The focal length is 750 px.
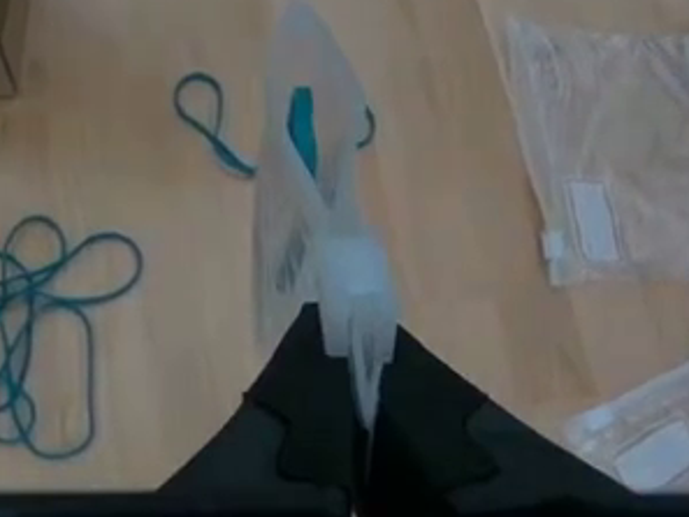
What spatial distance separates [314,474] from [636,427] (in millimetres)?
363

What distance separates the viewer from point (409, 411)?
0.075 metres

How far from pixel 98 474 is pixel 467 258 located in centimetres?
20.9

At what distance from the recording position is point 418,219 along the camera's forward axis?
40.2 centimetres

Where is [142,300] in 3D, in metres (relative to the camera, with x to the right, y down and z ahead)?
(-0.097, 0.020, 0.356)

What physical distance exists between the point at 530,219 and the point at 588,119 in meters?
0.079

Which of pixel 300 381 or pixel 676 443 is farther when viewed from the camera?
pixel 676 443

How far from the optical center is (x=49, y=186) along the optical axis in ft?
1.194

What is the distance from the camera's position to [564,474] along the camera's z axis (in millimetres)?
64

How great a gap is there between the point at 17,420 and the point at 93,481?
0.043 m

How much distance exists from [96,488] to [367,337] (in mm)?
275

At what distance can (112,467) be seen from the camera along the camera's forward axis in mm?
330

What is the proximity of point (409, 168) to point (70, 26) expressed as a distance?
0.202m

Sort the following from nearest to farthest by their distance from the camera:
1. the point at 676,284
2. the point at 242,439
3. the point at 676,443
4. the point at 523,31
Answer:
the point at 242,439
the point at 676,443
the point at 676,284
the point at 523,31

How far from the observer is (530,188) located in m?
0.422

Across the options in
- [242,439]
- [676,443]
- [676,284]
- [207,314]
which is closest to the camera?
[242,439]

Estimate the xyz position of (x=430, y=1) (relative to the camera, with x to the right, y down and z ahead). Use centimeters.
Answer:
(5.2, -15.7, 45.3)

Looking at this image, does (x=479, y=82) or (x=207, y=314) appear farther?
(x=479, y=82)

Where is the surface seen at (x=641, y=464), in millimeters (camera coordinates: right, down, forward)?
(142, 99, 383)

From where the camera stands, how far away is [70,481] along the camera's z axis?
324 mm

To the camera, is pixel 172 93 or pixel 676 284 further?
pixel 676 284

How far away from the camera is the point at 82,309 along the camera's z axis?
34.8cm

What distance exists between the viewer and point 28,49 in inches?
15.20
